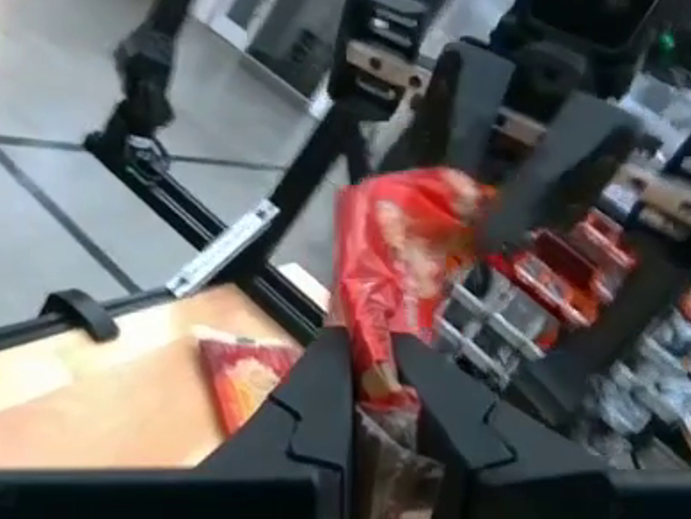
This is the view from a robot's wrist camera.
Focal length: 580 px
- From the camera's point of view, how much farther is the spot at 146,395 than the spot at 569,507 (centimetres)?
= 39.5
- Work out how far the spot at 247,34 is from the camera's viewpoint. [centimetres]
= 529.0
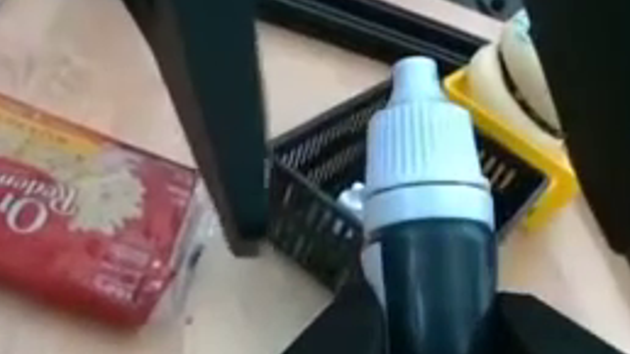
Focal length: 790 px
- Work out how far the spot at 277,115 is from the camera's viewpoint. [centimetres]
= 48.9
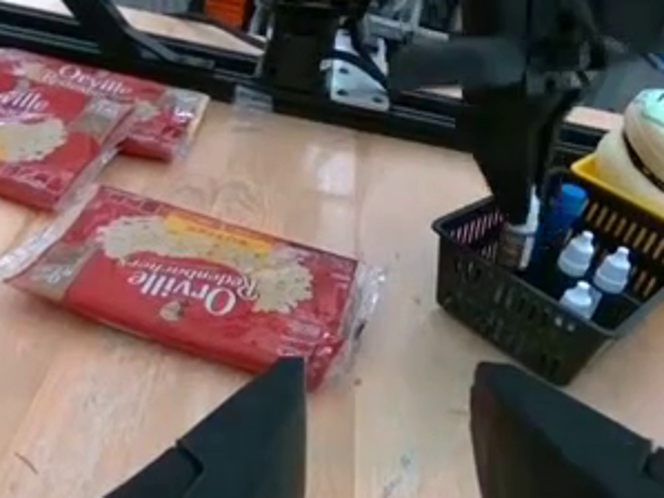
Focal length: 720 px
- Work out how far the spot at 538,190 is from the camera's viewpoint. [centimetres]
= 39.7
